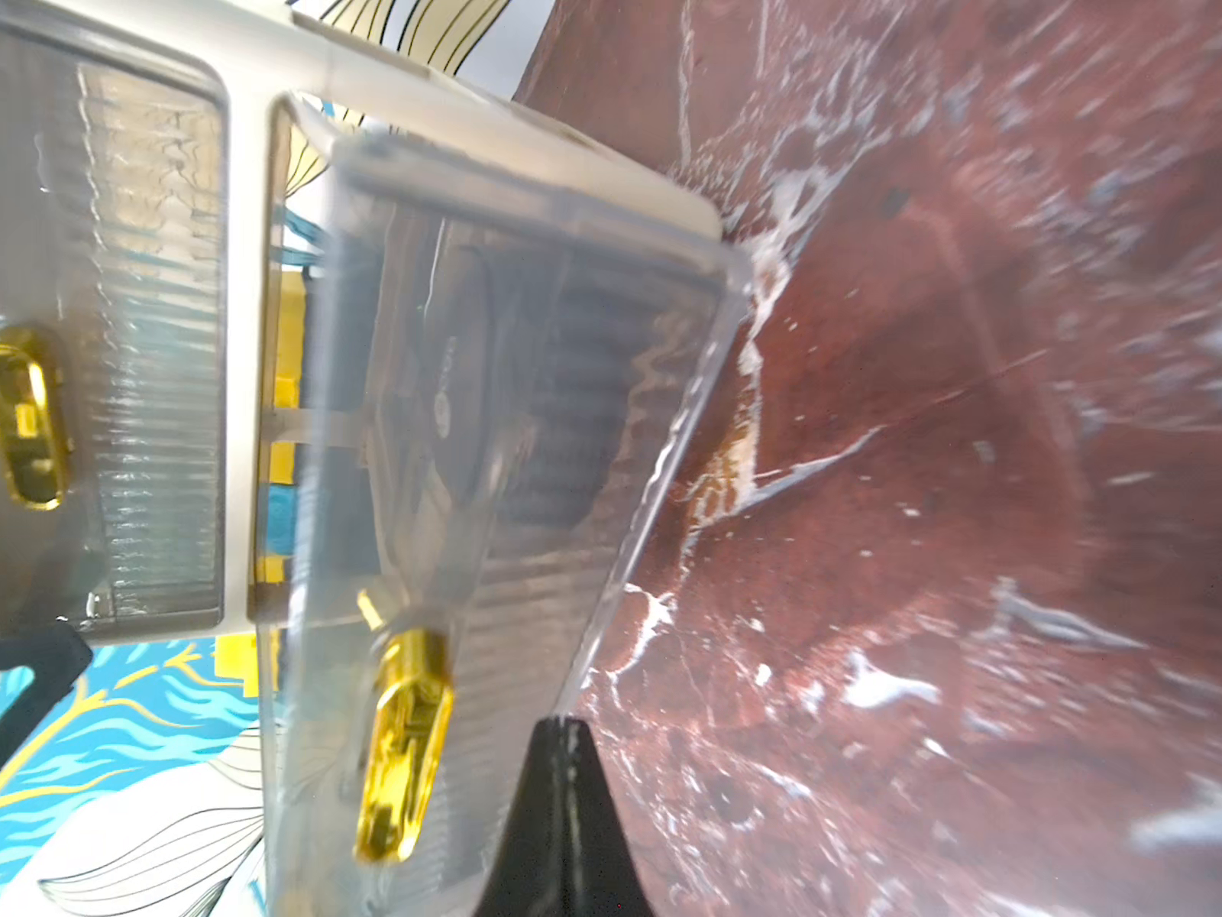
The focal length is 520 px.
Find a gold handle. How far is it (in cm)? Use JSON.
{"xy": [11, 361], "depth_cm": 13.3}
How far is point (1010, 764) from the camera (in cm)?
11.9
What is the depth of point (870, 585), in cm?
14.8
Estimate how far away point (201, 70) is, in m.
0.12
